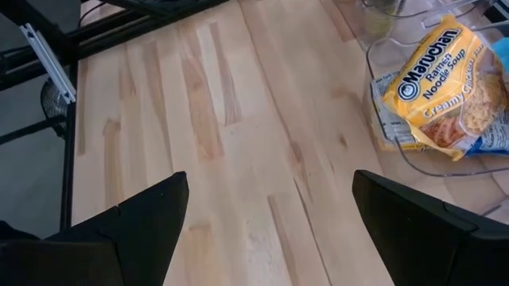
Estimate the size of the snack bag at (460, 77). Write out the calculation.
Actual size: about 12.5 cm
Edges: (412, 133), (487, 47)
Size in pixels = sqrt((487 - 412)^2 + (133 - 47)^2) = 114 px
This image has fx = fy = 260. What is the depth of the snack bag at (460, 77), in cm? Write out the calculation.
Distance from the camera = focal length * actual size / size in pixels = 260 * 12.5 / 114 = 28.5 cm
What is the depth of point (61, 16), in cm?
53.9
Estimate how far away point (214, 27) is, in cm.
51.1
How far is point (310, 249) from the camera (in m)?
0.326
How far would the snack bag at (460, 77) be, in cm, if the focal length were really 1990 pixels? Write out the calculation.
Distance from the camera = focal length * actual size / size in pixels = 1990 * 12.5 / 114 = 218.2 cm
